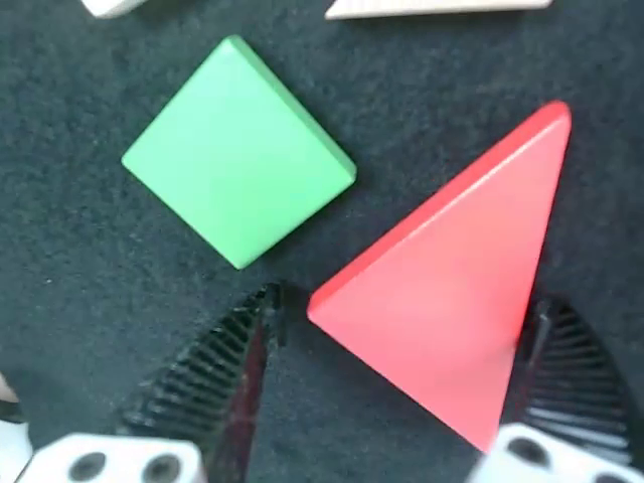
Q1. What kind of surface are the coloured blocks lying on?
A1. a dark, speckled surface

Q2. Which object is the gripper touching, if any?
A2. the red triangle

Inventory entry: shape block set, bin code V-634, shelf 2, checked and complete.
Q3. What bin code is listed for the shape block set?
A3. V-634

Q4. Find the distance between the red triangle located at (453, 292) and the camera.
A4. 4 inches

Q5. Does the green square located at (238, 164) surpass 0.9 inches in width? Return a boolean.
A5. True

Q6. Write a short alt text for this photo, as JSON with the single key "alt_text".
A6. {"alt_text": "A green square block and a red triangular block on a dark surface, with gripper fingers around the red one"}

